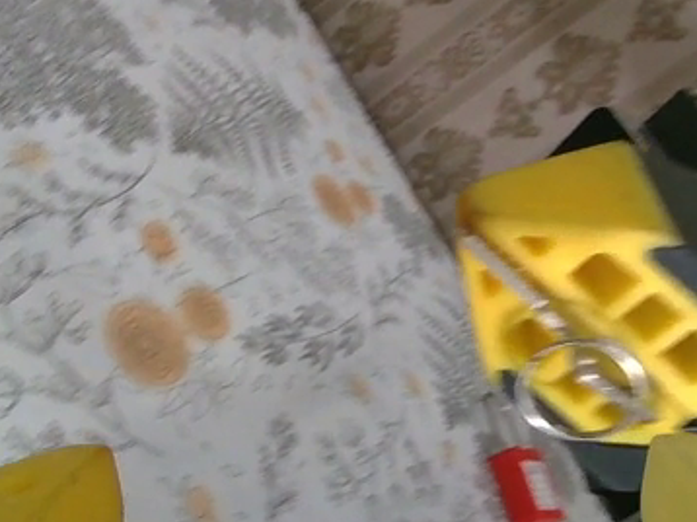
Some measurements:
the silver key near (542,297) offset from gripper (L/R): right 3.2 cm
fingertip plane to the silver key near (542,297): 5.6 cm
